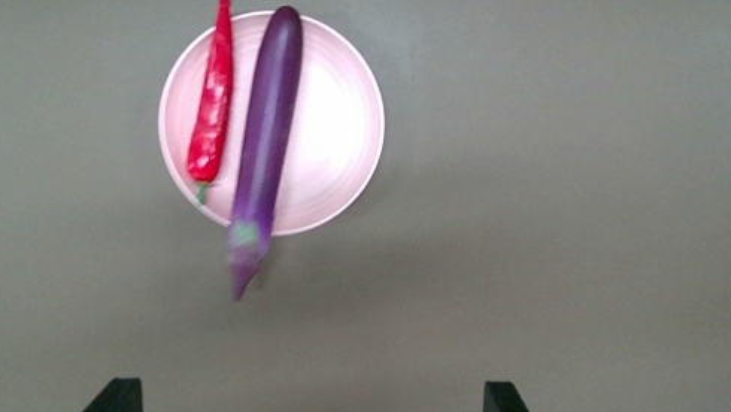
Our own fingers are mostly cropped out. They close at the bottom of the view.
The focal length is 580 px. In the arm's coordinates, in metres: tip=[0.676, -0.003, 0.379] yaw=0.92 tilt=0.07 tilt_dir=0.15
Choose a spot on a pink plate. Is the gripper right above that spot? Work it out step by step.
Pink plate: pixel (336, 141)
Spot straight below the gripper: (321, 187)
Error right in the picture ≈ 0.014 m
Error up in the picture ≈ 0.042 m
Picture right, in the arm's axes = (cos(yaw), sin(yaw)) = (cos(0.92), sin(0.92)) = (0.606, 0.796)
Picture up, in the arm's axes = (-sin(yaw), cos(yaw)) = (-0.796, 0.606)
Move = error right × picture right + error up × picture up = 0.014 × (0.606, 0.796) + 0.042 × (-0.796, 0.606) = (-0.025, 0.037) m
New position = tip + move = (0.676, -0.003) + (-0.025, 0.037) = (0.651, 0.034) m
Distance to move = √((-0.025)² + 0.037²) = 0.045 m
Lined up (within 0.02 m)? 0.045 ≥ 0.02, so no
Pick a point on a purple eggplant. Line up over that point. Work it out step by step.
Purple eggplant: pixel (276, 78)
Spot straight below the gripper: (321, 187)
Error right in the picture ≈ -0.036 m
Error up in the picture ≈ 0.100 m
Picture right, in the arm's axes = (cos(yaw), sin(yaw)) = (cos(0.92), sin(0.92)) = (0.606, 0.796)
Picture up, in the arm's axes = (-sin(yaw), cos(yaw)) = (-0.796, 0.606)
Move = error right × picture right + error up × picture up = -0.036 × (0.606, 0.796) + 0.100 × (-0.796, 0.606) = (-0.101, 0.032) m
New position = tip + move = (0.676, -0.003) + (-0.101, 0.032) = (0.575, 0.029) m
Distance to move = √((-0.101)² + 0.032²) = 0.106 m
Lined up to begin with (within 0.02 m)? 0.106 ≥ 0.02, so no
